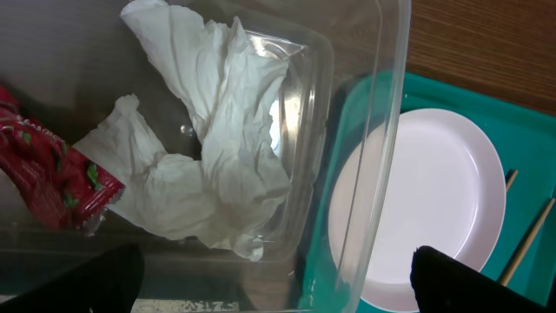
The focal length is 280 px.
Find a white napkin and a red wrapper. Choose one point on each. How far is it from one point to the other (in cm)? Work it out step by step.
White napkin: at (211, 198), depth ≈ 19.7 cm
Red wrapper: at (68, 188), depth ≈ 16.4 cm
Offset in the image plane ≈ 7.8 cm
Depth offset = 19.7 - 16.4 = 3.3 cm
Total distance = sqrt(offset in the image plane^2 + depth offset^2) = sqrt(7.8^2 + 3.3^2) = 8.5 cm
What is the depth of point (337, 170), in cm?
24.3
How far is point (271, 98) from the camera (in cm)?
20.4
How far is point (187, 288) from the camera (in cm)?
22.6
